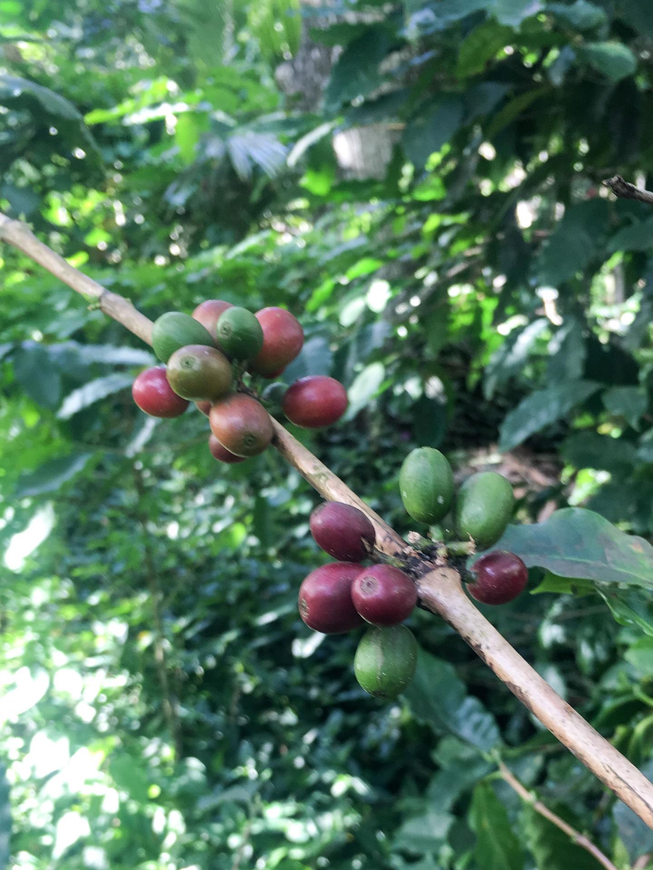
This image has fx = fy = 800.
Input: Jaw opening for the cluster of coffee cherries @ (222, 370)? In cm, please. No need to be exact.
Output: 4 centimeters
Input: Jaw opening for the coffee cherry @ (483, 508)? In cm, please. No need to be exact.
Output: 1 centimeter
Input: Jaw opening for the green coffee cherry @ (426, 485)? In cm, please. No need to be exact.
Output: 1 centimeter
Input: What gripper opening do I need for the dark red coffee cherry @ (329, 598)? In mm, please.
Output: 13 millimeters
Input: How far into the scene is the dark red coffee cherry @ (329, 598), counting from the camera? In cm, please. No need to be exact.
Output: 15 centimeters
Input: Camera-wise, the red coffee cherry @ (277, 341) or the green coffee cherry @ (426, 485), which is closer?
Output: The green coffee cherry
